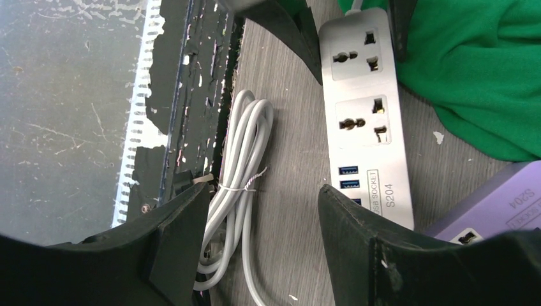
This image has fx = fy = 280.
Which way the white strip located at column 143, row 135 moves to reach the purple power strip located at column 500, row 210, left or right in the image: right.
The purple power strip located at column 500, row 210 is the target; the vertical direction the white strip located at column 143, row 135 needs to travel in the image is down.
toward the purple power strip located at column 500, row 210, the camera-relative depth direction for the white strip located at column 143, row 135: closer
